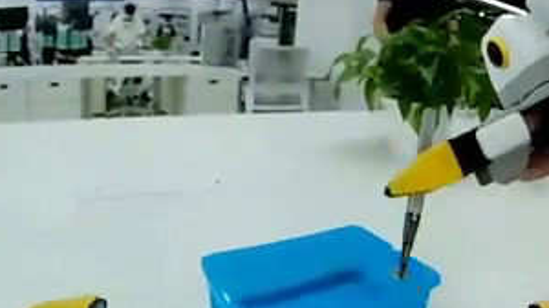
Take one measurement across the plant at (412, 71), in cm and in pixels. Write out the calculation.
Real size ≈ 19.6 cm
Opposite edges: (404, 28), (421, 118)
Apparent size = sqrt((421 - 404)^2 + (118 - 28)^2) = 92 px
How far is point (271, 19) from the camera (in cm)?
550.1
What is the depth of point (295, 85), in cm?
323.7
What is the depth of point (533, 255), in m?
0.42
